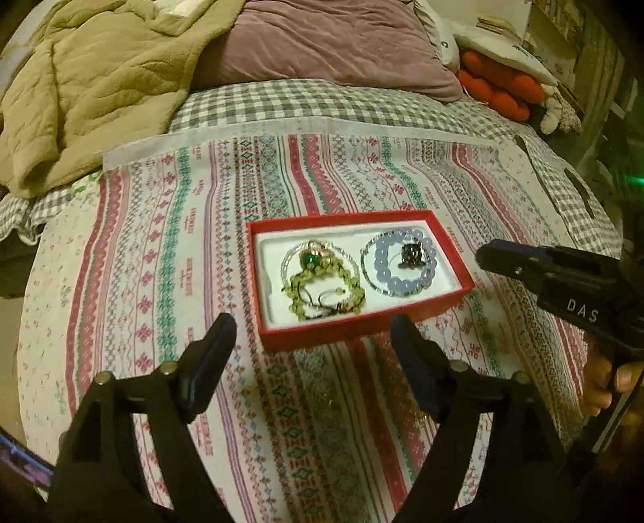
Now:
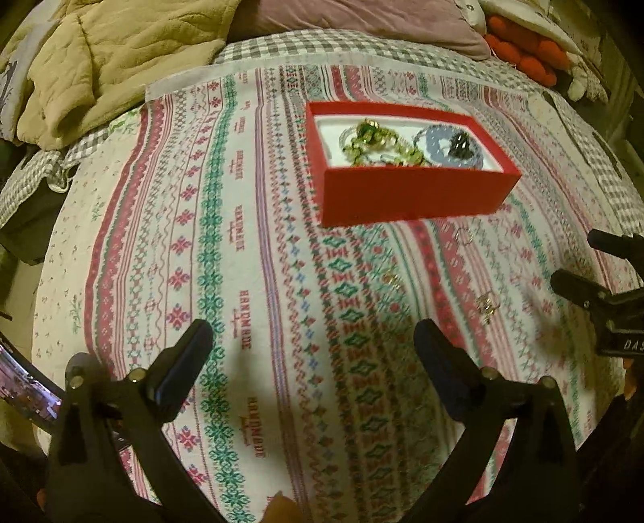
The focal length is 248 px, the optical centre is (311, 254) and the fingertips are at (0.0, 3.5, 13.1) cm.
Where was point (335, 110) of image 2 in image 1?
[279, 227]
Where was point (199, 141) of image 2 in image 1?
[152, 236]
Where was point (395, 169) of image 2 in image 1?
[331, 323]
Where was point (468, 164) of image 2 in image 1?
[416, 281]
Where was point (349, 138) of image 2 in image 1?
[289, 272]
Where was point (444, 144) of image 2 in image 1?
[396, 251]
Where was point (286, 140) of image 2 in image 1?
[234, 244]
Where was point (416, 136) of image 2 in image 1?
[365, 248]
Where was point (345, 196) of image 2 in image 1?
[282, 341]
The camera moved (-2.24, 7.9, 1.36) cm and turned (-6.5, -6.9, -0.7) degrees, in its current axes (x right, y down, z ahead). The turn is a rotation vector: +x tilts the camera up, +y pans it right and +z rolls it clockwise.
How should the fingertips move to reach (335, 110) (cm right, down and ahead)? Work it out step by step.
Same point in image 1: (279, 227)
Lens distortion: too large to triangulate
Depth ≈ 18.8 cm
Right of the camera ≈ 2.0 cm
Down from the camera ≈ -12.4 cm
Offset = (right, down, depth) - fingertips = (2.0, -12.4, 18.8) - (0.0, 3.5, 13.1) = (2.0, -15.9, 5.7) cm
Would closing now pinch that exact spot? no
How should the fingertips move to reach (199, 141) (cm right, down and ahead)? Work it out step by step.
Same point in image 1: (152, 236)
Lens distortion: too large to triangulate
Depth ≈ 24.3 cm
Right of the camera ≈ -12.9 cm
Down from the camera ≈ -13.0 cm
Offset = (right, down, depth) - fingertips = (-12.9, -13.0, 24.3) - (0.0, 3.5, 13.1) = (-12.9, -16.5, 11.2) cm
Would closing now pinch that exact spot? no
